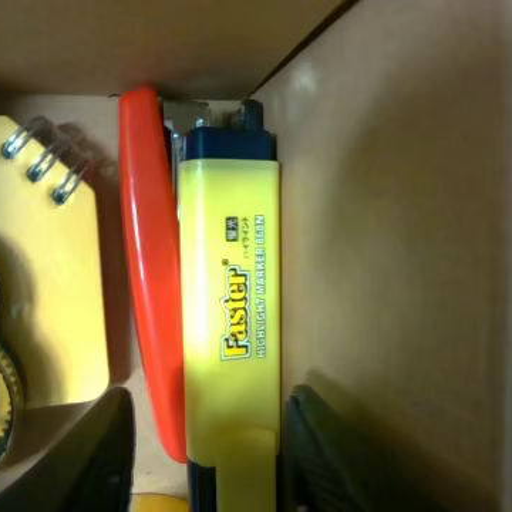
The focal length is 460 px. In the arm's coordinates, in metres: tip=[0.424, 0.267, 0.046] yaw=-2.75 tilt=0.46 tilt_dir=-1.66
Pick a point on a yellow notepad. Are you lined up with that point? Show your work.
Yellow notepad: pixel (36, 235)
Spot straight below the gripper: (186, 392)
Offset right in the picture ~ -0.037 m
Offset up in the picture ~ 0.039 m
Picture right, in the arm's axes = (cos(yaw), sin(yaw)) = (cos(-2.75), sin(-2.75)) = (-0.924, -0.382)
Picture up, in the arm's axes = (-sin(yaw), cos(yaw)) = (0.382, -0.924)
Move = offset right * picture right + offset up * picture up = -0.037 * (-0.924, -0.382) + 0.039 * (0.382, -0.924) = (0.049, -0.022) m
New position = tip + move = (0.424, 0.267) + (0.049, -0.022) = (0.473, 0.245) m
Distance to move = sqrt(0.049**2 + (-0.022)**2) = 0.054 m
Lined up (within 0.02 m)? 0.054 >= 0.02, so no
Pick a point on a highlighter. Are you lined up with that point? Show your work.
Highlighter: pixel (229, 168)
Spot straight below the gripper: (186, 392)
Offset right in the picture ~ 0.010 m
Offset up in the picture ~ 0.055 m
Picture right, in the arm's axes = (cos(yaw), sin(yaw)) = (cos(-2.75), sin(-2.75)) = (-0.924, -0.382)
Picture up, in the arm's axes = (-sin(yaw), cos(yaw)) = (0.382, -0.924)
Move = offset right * picture right + offset up * picture up = 0.010 * (-0.924, -0.382) + 0.055 * (0.382, -0.924) = (0.012, -0.055) m
New position = tip + move = (0.424, 0.267) + (0.012, -0.055) = (0.436, 0.212) m
Distance to move = sqrt(0.012**2 + (-0.055)**2) = 0.056 m
Lined up (within 0.02 m)? 0.056 >= 0.02, so no
